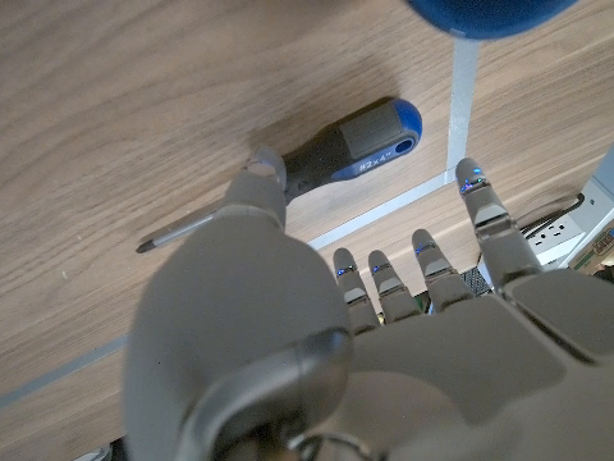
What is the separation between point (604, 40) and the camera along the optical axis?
0.631 feet

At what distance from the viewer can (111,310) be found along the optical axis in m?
0.284

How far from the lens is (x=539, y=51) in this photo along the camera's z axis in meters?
0.188

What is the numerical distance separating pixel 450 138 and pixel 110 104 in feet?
0.752

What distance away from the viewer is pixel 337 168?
18.3cm

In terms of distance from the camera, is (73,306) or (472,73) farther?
(73,306)

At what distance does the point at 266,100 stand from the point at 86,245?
0.516ft

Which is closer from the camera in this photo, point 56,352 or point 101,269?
point 101,269

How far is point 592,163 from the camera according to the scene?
319 mm

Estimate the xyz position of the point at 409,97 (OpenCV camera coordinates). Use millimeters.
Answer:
(72, -84, 192)

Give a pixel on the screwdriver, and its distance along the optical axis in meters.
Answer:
(321, 161), 0.185 meters

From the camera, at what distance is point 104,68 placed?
148 millimetres

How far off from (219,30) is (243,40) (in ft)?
0.036

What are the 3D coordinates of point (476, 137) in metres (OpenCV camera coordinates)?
(0.150, -0.076, 0.235)

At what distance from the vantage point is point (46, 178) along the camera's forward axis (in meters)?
0.181

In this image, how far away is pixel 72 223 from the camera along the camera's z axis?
205 millimetres

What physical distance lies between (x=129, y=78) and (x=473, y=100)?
22.0cm

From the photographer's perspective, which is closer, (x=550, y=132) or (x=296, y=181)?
(x=296, y=181)
